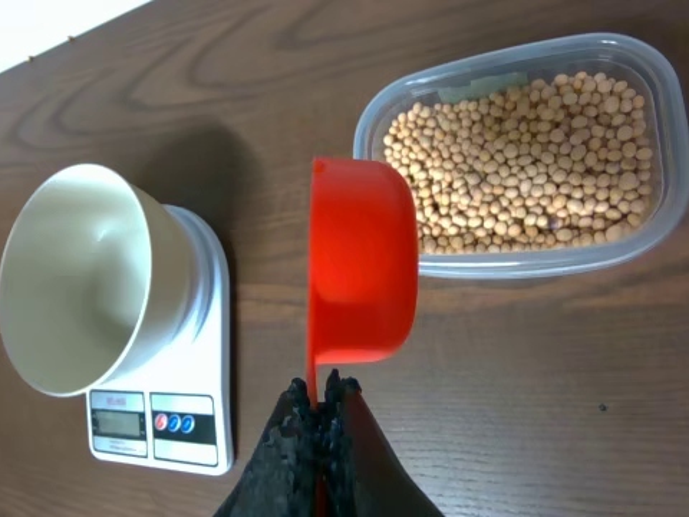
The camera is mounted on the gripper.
Prompt: Find the distance between pixel (38, 50) and the camera.
a. 2.147 meters
b. 1.076 meters
c. 4.284 meters
d. 0.539 meters
Response: d

Prompt: Find the distance between pixel (656, 420) and the camera.
a. 0.491 meters
b. 0.266 meters
Response: b

Prompt: Find the distance between pixel (167, 42) and the camera.
a. 0.258 meters
b. 0.146 meters
c. 0.812 meters
d. 0.458 meters
Response: d

Prompt: Find the distance between pixel (666, 78) and the camera.
a. 0.228 meters
b. 0.416 meters
c. 0.125 meters
Response: a

Prompt: Find the distance between pixel (208, 280) and the camera.
a. 0.532 meters
b. 0.360 meters
Response: b

Prompt: Find the distance between pixel (197, 297) and the camera.
a. 0.351 meters
b. 0.659 meters
Response: a

